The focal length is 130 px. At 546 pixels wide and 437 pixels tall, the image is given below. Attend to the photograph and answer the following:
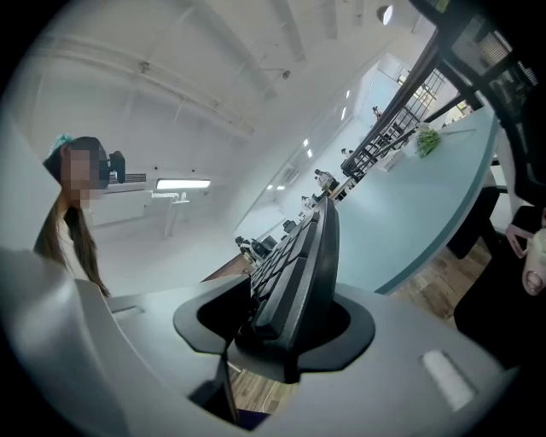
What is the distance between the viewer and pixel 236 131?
280.8 centimetres

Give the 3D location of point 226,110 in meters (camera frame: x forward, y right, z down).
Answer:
(2.179, -1.001, -2.181)

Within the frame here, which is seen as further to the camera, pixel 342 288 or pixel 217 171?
pixel 217 171

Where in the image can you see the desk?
[427,196]

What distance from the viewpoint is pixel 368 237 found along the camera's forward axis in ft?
1.216

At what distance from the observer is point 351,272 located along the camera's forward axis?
12.89 inches

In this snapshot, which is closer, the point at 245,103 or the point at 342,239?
the point at 342,239

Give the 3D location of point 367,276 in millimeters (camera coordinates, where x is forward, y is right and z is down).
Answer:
(266, 236, 159)

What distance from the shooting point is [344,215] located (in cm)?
72.4

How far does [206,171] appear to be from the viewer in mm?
2920

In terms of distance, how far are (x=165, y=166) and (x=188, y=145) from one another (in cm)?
58.3

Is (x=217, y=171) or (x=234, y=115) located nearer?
(x=234, y=115)

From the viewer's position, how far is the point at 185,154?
2.146 metres

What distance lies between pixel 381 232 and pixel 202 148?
10.376 ft

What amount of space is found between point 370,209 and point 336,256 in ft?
1.865

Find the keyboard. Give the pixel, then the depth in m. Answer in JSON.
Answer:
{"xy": [302, 264], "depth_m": 0.078}

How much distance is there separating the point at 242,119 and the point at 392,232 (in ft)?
11.526

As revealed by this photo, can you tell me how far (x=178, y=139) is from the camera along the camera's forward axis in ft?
6.012

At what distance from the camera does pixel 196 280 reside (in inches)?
90.71
